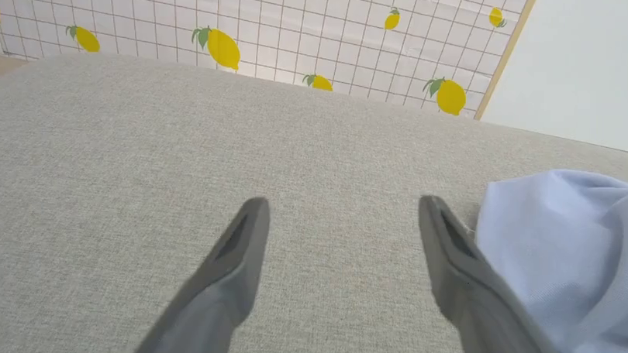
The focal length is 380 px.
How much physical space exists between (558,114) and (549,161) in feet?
3.081

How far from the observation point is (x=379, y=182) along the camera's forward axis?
12.15 inches

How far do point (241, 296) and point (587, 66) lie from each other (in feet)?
4.370

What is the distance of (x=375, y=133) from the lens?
381mm

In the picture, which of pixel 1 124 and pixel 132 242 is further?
pixel 1 124

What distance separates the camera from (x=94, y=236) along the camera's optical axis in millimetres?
225

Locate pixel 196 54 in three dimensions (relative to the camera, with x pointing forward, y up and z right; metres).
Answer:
(0.950, 0.305, -0.291)

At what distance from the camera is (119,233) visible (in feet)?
0.752

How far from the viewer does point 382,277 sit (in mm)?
234

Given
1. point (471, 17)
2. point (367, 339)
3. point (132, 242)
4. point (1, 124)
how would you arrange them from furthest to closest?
point (471, 17) > point (1, 124) > point (132, 242) > point (367, 339)

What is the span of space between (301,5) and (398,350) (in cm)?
82.9

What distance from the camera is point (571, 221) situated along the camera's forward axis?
22.3 centimetres

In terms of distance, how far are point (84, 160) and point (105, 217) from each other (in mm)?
67

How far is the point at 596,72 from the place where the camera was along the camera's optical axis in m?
1.077

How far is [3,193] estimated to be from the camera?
243 millimetres

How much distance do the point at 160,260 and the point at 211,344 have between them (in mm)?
164

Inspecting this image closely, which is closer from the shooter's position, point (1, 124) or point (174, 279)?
point (174, 279)

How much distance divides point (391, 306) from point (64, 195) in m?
0.219

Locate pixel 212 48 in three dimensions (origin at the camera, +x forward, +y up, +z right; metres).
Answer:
(0.940, 0.317, -0.248)

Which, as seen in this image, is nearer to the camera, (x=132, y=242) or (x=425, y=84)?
(x=132, y=242)

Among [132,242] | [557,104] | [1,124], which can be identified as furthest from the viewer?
[557,104]

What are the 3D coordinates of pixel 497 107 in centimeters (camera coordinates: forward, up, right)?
(116.3, 21.7, 57.5)

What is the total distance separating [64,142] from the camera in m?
0.294
